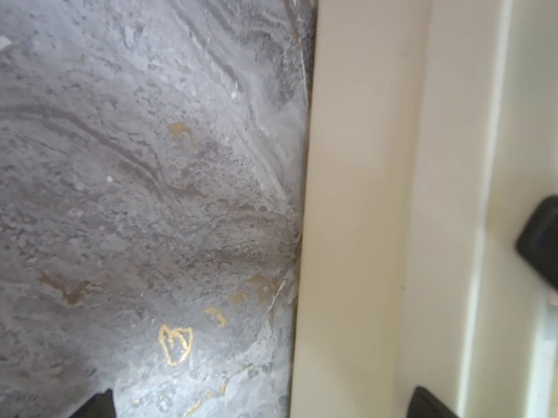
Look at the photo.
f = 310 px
**Determine whether point column 116, row 85 is located at a distance greater than 5 cm from the camera. Answer in JSON.**
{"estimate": true}

**how far point column 121, row 248 from point column 193, row 63
(Unit: centimetres) Answer in JSON.**
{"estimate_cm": 6.7}

**Say the depth of point column 193, row 63. (Unit: centimetres) Answer in JSON.**
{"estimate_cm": 11.3}

**am i right that point column 194, row 138 is further from camera than point column 40, row 16
Answer in JSON.**
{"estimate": true}

**What's the as-the-crow-flies distance from point column 118, row 345 to point column 116, row 85 in centimetres? Answer in JSON.**
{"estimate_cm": 8.1}

**Find the distance between point column 121, row 248 and the camera. (Unit: centimetres) Answer in JSON.**
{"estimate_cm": 10.0}

